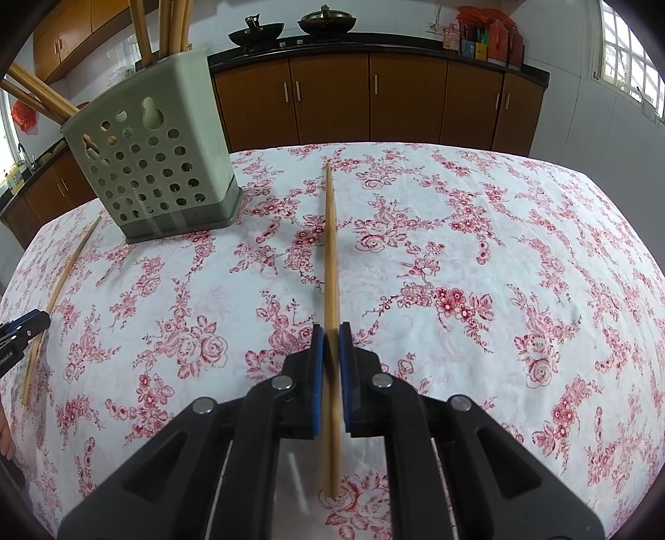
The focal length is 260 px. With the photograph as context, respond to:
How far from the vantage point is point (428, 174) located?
0.794 feet

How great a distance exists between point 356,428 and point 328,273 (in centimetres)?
10.0

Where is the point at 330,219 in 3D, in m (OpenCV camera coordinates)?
(-0.001, -0.038, 0.187)

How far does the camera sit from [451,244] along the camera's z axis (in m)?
0.175

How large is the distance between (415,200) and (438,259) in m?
0.072

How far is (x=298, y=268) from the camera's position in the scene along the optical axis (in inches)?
6.55

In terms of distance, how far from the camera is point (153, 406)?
105 millimetres

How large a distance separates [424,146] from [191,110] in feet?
0.910

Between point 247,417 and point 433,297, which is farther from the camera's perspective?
point 433,297

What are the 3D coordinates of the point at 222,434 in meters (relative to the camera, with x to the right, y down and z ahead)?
(-0.034, 0.050, 0.062)

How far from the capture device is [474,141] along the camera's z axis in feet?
4.072

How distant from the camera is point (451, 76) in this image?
944mm

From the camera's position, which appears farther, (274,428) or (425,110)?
(425,110)

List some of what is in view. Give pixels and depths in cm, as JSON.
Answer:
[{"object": "holder", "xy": [158, 153], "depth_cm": 13.9}]

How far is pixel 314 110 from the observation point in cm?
111.8

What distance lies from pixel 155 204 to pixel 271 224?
0.347 feet

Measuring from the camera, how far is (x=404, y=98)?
1071 mm

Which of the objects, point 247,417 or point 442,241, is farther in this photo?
point 442,241
